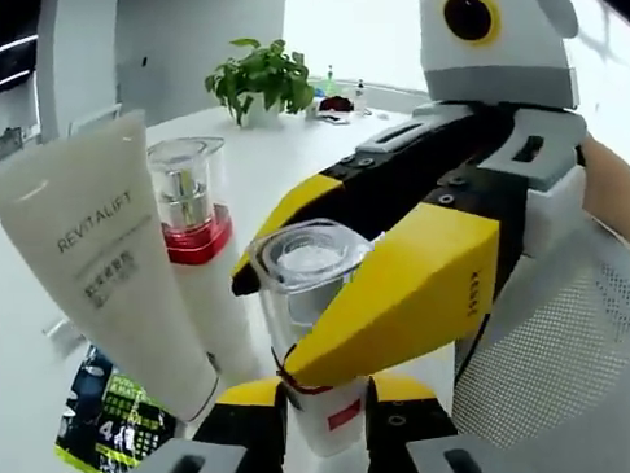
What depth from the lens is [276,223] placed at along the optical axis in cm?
8.7

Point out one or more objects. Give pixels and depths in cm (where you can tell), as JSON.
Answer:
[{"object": "potted plant", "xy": [261, 77], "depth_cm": 75.0}, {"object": "white mesh chair", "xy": [598, 342]}, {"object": "red band", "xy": [198, 246]}, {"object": "white REVITALIFT tube", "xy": [112, 265], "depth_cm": 7.2}, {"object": "dark green packet", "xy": [112, 423]}, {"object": "red label", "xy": [344, 416], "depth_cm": 8.8}]

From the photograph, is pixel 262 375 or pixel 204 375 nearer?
pixel 204 375

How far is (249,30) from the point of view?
1.95 meters

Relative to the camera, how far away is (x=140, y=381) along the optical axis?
93mm

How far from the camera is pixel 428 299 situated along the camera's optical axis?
45mm

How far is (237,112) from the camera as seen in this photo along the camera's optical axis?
0.85 m

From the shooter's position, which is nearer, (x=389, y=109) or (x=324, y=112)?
(x=324, y=112)

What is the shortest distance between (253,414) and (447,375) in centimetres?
18.8

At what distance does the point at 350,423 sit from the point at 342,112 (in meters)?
1.44

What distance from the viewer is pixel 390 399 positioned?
3.06 inches

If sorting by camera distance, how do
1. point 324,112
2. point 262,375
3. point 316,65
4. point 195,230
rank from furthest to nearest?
point 316,65
point 324,112
point 262,375
point 195,230

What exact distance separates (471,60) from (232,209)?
14.41 inches

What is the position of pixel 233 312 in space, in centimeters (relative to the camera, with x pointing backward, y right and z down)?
(-15.1, -4.8, 4.4)

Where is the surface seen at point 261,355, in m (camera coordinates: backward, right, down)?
(-0.205, -0.044, 0.096)

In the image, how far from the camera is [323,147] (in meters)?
0.71

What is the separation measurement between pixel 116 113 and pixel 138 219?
4.623 ft

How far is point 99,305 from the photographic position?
67 millimetres
